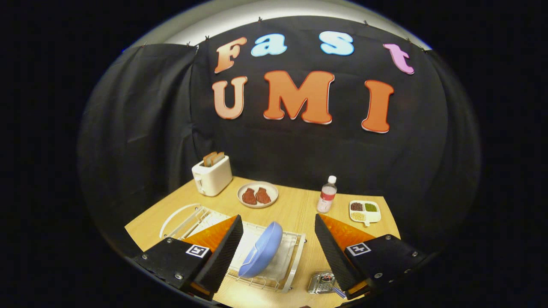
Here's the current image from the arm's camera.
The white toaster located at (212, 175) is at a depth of 57.4 centimeters.
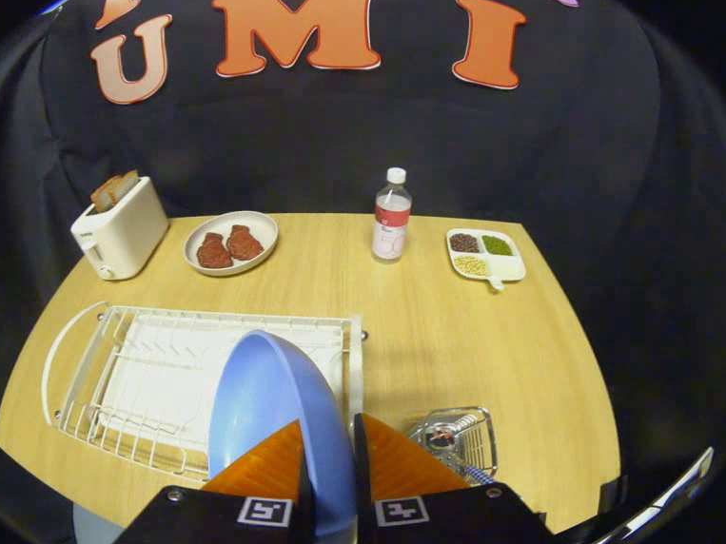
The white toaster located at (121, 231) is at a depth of 44.6 centimeters.
